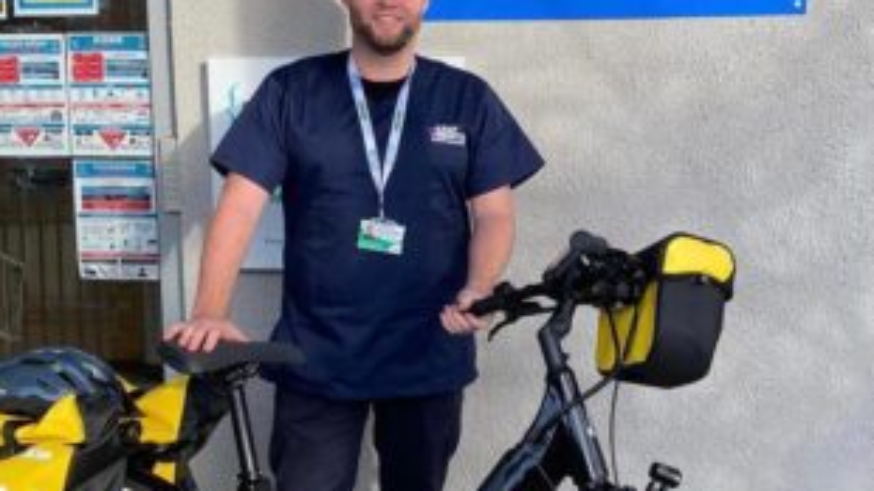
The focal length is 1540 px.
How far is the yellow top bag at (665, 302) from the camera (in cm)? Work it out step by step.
Endpoints: (671, 233), (671, 389)
Actual size: about 27.0 cm
Apparent size = 389 - 233 = 156 px
Distance = focal length * actual size / apparent size = 1540 * 27.0 / 156 = 266.5 cm
